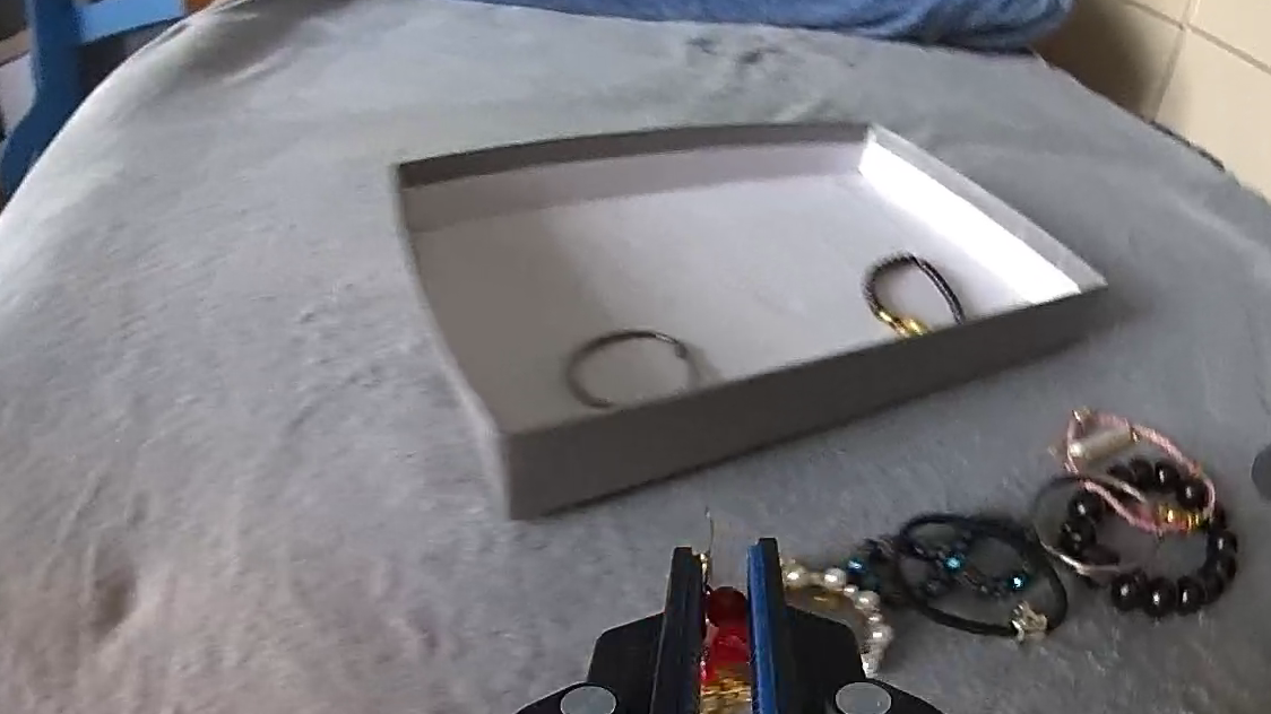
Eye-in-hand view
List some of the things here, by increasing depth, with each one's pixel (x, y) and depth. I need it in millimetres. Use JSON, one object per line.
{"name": "white pearl bracelet", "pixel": [874, 634], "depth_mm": 182}
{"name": "black bead bracelet", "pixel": [1130, 589], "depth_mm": 199}
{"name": "black cord bracelet", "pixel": [933, 553], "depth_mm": 203}
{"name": "pink bracelet", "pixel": [1090, 437], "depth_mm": 269}
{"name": "gray shallow box", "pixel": [751, 246], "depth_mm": 335}

